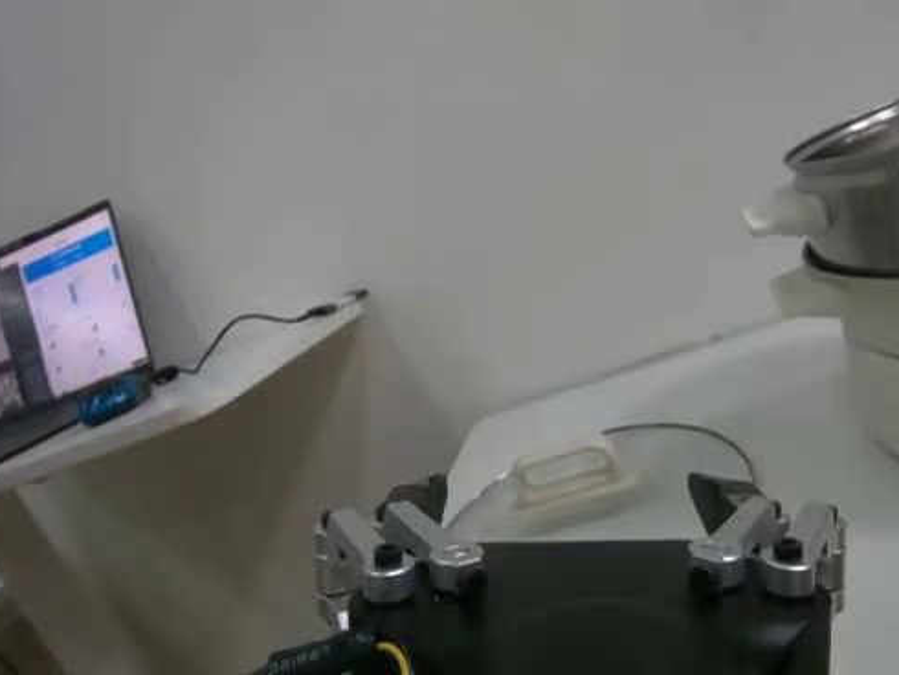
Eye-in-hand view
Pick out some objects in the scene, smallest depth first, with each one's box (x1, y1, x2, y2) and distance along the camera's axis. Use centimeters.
white plastic handle: [741, 185, 829, 237]; 37.8 cm
white plastic handle: [771, 266, 844, 317]; 40.5 cm
white plastic handle: [514, 438, 624, 506]; 50.7 cm
blue electronic device: [79, 374, 150, 427]; 56.4 cm

